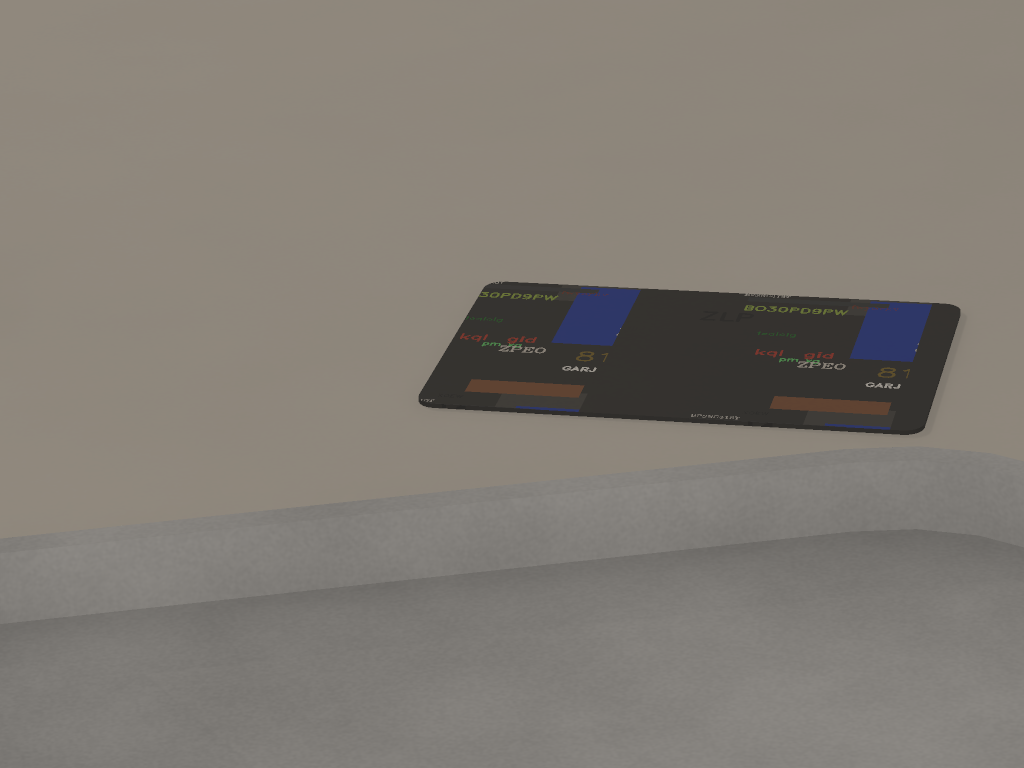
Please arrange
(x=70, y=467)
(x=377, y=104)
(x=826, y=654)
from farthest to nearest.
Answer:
1. (x=377, y=104)
2. (x=70, y=467)
3. (x=826, y=654)

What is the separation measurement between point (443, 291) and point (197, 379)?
0.180 ft

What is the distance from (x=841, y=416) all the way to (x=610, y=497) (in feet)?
0.221

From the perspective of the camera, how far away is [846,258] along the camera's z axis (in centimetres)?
71.8

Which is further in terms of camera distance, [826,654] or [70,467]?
[70,467]

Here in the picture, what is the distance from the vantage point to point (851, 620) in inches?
22.89

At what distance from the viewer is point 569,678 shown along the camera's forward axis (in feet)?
1.865

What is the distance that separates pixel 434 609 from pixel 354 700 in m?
0.030

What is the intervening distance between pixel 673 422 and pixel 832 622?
0.082 meters

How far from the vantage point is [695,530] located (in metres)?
0.604

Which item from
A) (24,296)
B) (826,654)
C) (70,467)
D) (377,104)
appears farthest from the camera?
(377,104)

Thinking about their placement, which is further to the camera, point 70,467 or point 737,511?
point 70,467

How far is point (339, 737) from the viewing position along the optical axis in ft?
1.822

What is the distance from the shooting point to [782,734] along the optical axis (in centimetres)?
55.1

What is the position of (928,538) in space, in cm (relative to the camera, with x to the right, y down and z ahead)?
(6.4, 2.4, 60.5)

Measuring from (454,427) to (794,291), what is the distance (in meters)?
0.080

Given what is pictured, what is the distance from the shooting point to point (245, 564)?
594 millimetres

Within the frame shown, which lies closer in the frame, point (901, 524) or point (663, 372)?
point (901, 524)

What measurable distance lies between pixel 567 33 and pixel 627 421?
0.657ft

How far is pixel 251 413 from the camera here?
26.22 inches

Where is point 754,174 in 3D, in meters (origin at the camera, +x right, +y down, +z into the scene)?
(0.047, -0.040, 0.759)

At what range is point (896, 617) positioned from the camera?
22.90 inches

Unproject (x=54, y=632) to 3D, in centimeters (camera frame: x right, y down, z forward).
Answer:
(-6.8, 3.7, 58.9)
